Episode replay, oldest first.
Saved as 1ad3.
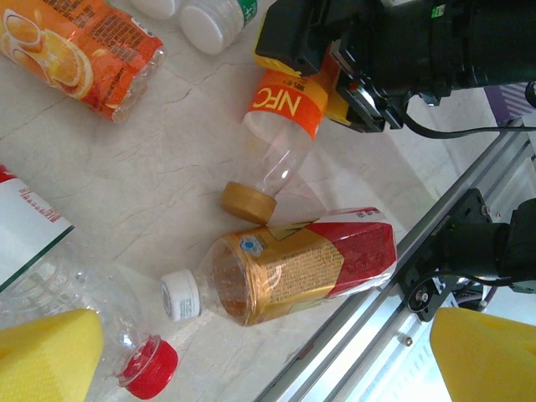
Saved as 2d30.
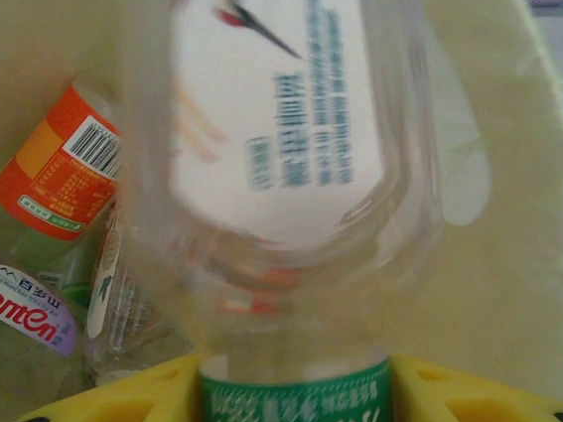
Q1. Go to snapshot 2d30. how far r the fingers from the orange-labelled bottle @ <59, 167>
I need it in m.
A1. 0.181 meters

